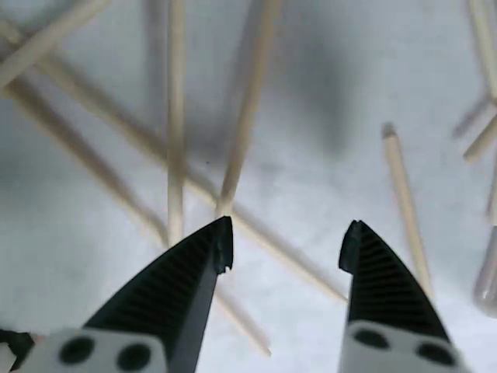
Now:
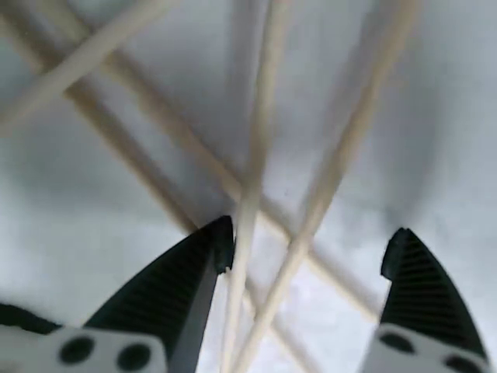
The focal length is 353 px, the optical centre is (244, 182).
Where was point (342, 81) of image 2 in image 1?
[236, 66]
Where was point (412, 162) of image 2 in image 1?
[302, 126]
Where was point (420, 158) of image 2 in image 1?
[307, 122]
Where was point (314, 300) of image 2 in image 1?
[249, 264]
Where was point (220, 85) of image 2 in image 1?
[141, 76]
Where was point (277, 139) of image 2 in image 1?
[195, 118]
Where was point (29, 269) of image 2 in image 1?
out of view
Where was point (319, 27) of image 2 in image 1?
[212, 25]
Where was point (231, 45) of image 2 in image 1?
[146, 42]
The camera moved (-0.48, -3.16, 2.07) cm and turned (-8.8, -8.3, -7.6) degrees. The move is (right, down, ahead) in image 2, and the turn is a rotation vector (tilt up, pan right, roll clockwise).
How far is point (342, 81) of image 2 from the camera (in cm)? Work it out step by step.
In image 1: (236, 66)
Lens distortion: small
With the camera's turn undone = (236, 66) rotated by (8.8, 8.3, 7.6) degrees = (309, 4)
Shift in y = 4 - 81 = -77 px
Pixels from centre = 4 - 182 = -178 px
Depth = (focal length * move down - pixels from centre * move ahead) / shift = (353 * (-3.16) - (-178) * 2.07) / (-77) = (-1115.48 - (-368.46)) / (-77) = -747.02 / (-77) = 9.7 cm
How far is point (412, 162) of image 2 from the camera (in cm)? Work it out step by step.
In image 1: (302, 126)
Lens distortion: small
With the camera's turn undone = (302, 126) rotated by (8.8, 8.3, 7.6) degrees = (371, 78)
Shift in y = 78 - 162 = -84 px
Pixels from centre = 78 - 182 = -104 px
Depth = (focal length * move down - pixels from centre * move ahead) / shift = (353 * (-3.16) - (-104) * 2.07) / (-84) = (-1115.48 - (-215.28)) / (-84) = -900.2 / (-84) = 10.7 cm
